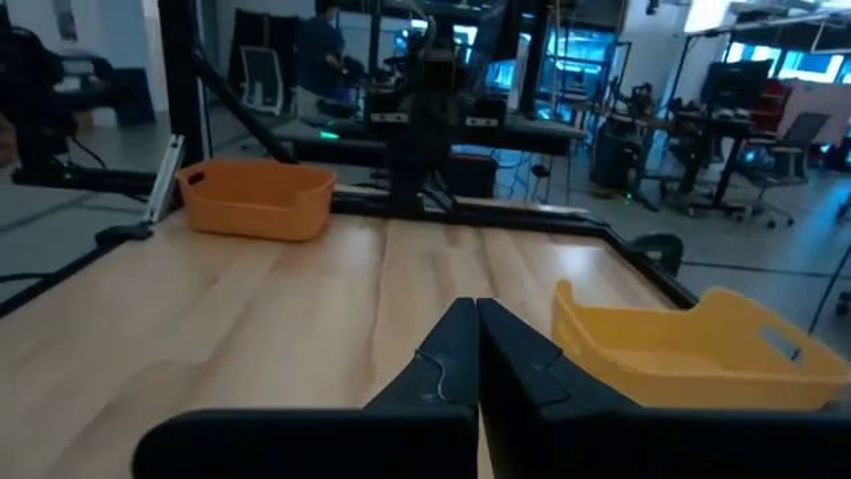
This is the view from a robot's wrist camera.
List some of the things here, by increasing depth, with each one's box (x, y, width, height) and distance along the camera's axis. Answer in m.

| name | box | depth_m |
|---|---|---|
| desk | [0, 213, 670, 266] | 0.415 |
| orange plastic basket | [552, 281, 299, 129] | 0.415 |
| orange plastic basket | [177, 160, 159, 82] | 0.702 |
| computer monitor | [701, 60, 72, 49] | 3.829 |
| desk | [678, 113, 97, 101] | 3.896 |
| office chair | [737, 113, 93, 116] | 3.983 |
| desk | [592, 112, 83, 100] | 4.563 |

